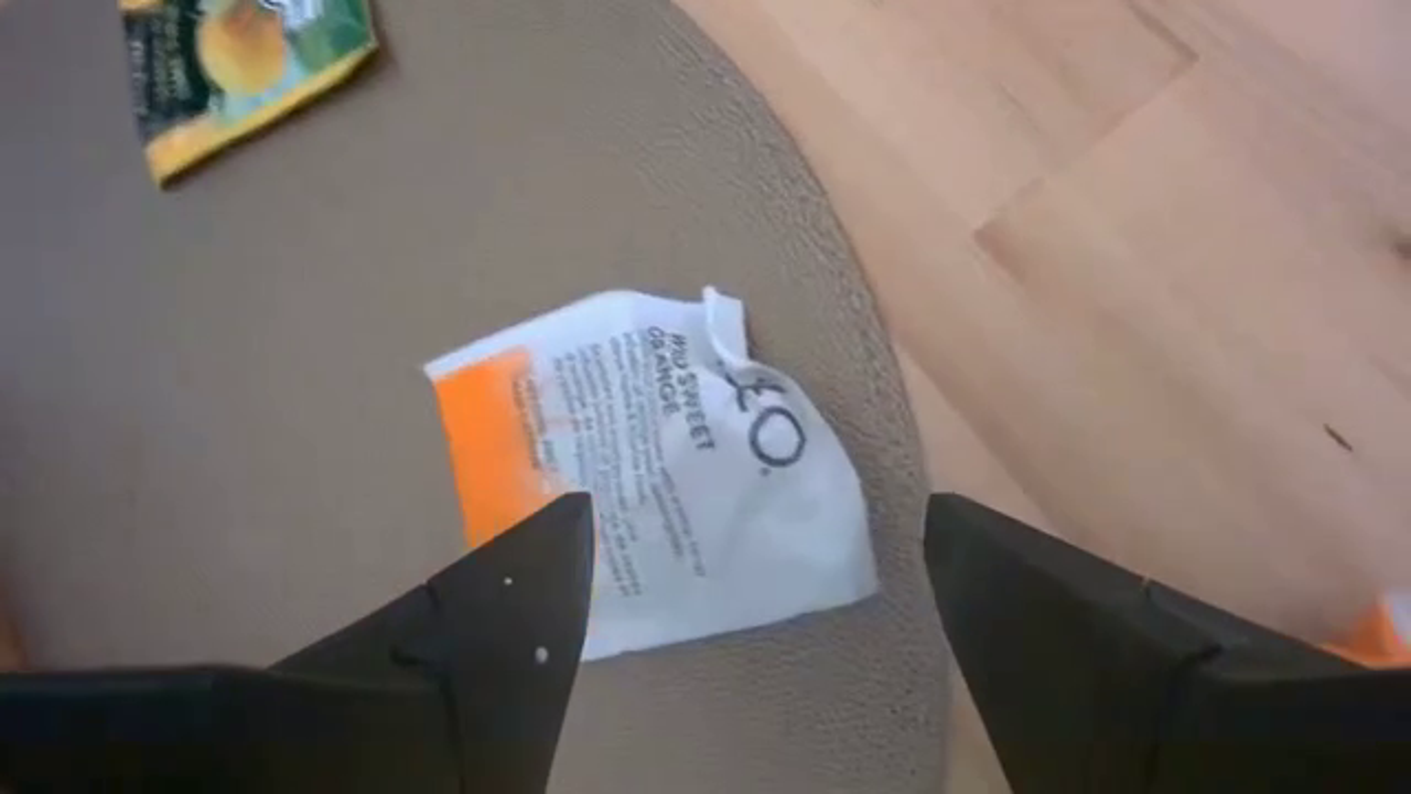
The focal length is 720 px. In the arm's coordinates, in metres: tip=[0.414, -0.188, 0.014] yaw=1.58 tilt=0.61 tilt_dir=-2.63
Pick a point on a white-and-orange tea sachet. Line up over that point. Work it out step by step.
White-and-orange tea sachet: pixel (651, 468)
Going straight down, the gripper lands at: (790, 523)
Gap right in the picture ≈ -0.025 m
Gap up in the picture ≈ 0.009 m
Picture right, in the arm's axes = (cos(yaw), sin(yaw)) = (cos(1.58), sin(1.58)) = (-0.009, 1.000)
Picture up, in the arm's axes = (-sin(yaw), cos(yaw)) = (-1.000, -0.009)
Move = gap right × picture right + gap up × picture up = -0.025 × (-0.009, 1.000) + 0.009 × (-1.000, -0.009) = (-0.009, -0.025) m
Target = tip + move = (0.414, -0.188) + (-0.009, -0.025) = (0.405, -0.213) m
Length of the move = √((-0.009)² + (-0.025)²) = 0.027 m
Lined up already (within 0.02 m)? 0.027 ≥ 0.02, so no
